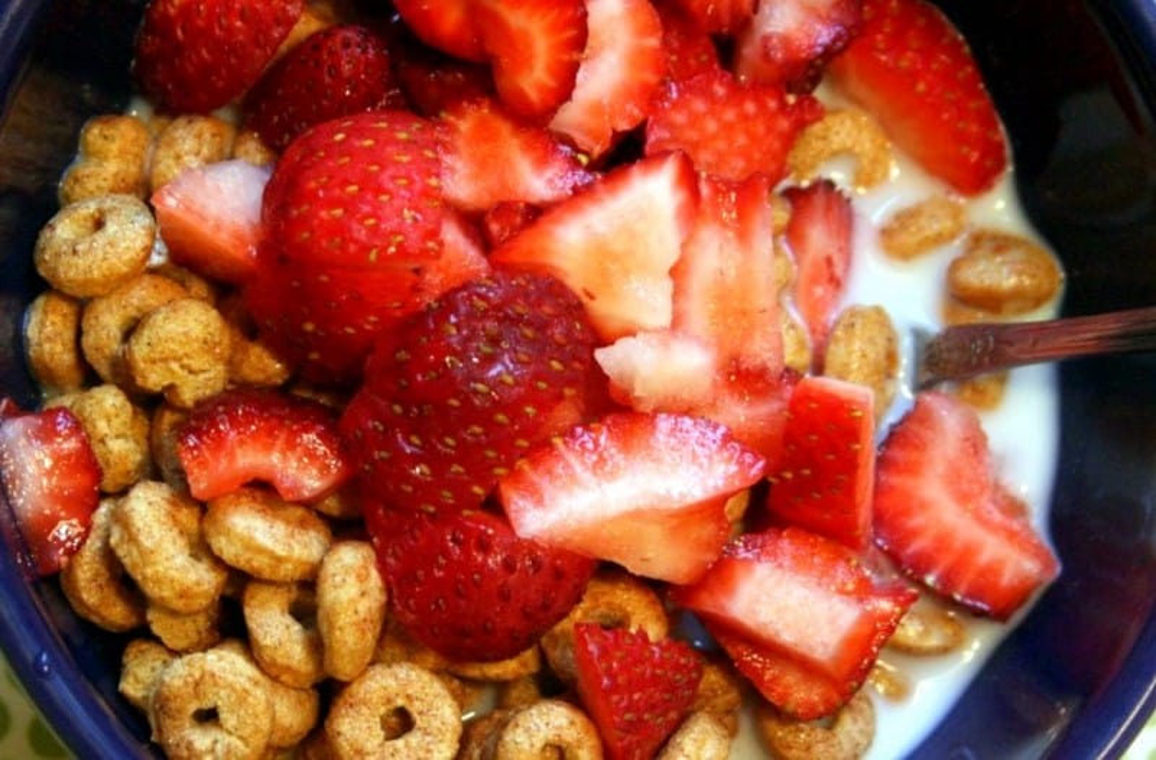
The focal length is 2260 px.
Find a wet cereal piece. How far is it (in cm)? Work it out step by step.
Pixel: (96, 244)
Edges: (36, 270), (152, 218)
Span in the image = √((152 − 36)² + (270 − 218)²) = 127 px
Physical span ≈ 1.3 cm
Depth = focal length × physical span ÷ span in the image = 2260 × 1.3 ÷ 127 = 23.1 cm
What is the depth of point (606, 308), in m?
0.237
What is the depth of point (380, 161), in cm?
22.5
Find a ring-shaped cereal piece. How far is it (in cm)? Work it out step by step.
Pixel: (350, 607)
Edges: (347, 679), (351, 541)
Span in the image = √((351 − 347)² + (679 − 541)²) = 138 px
Physical span ≈ 1.4 cm
Depth = focal length × physical span ÷ span in the image = 2260 × 1.4 ÷ 138 = 22.9 cm
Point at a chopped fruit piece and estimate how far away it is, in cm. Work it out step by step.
Pixel: (635, 493)
Edges: (499, 499), (762, 476)
Span in the image = √((762 − 499)² + (499 − 476)²) = 264 px
Physical span ≈ 2.7 cm
Depth = focal length × physical span ÷ span in the image = 2260 × 2.7 ÷ 264 = 23.1 cm
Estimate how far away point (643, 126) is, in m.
0.250
